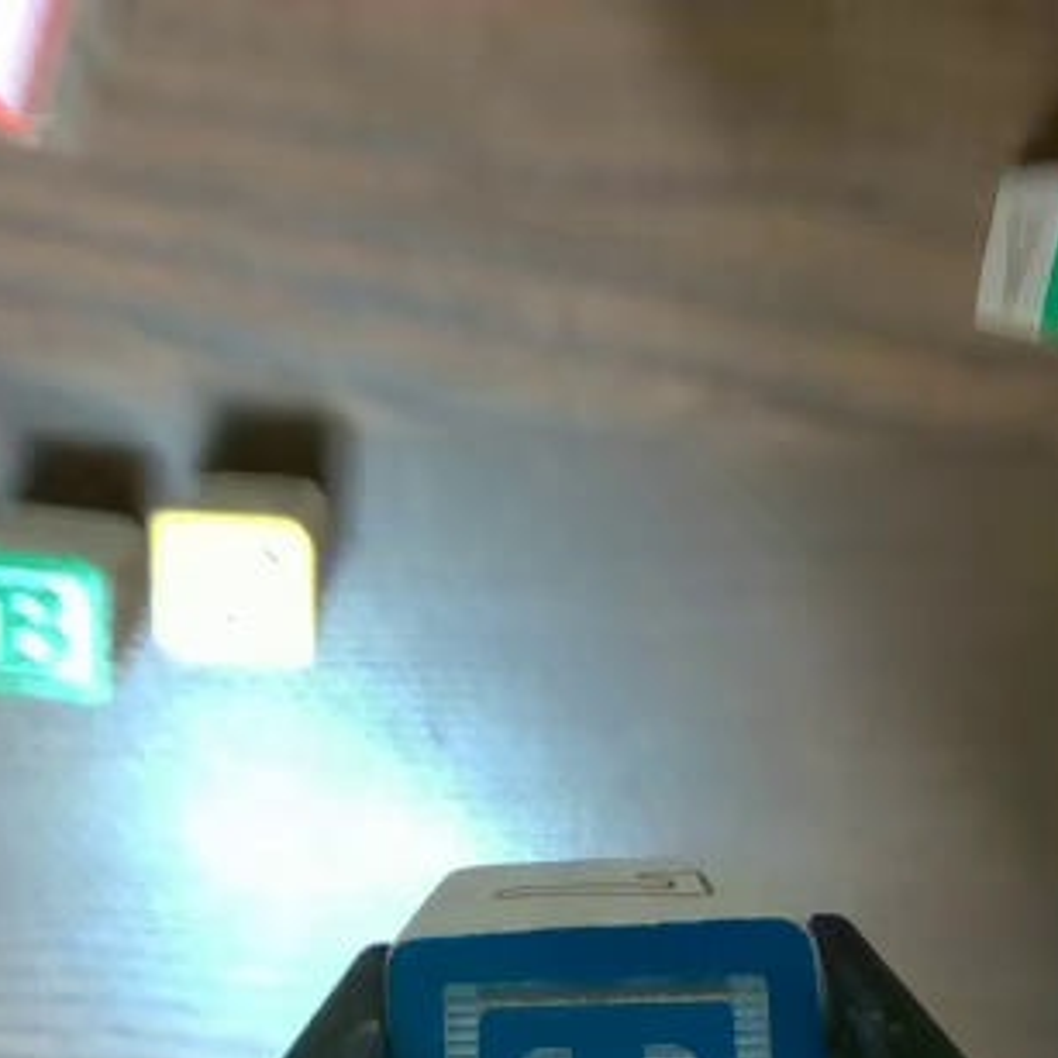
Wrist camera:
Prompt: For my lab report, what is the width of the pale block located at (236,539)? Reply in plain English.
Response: Around 1.3 inches across.

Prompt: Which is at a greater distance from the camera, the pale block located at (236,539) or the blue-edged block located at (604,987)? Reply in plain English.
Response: The pale block, it's more distant.

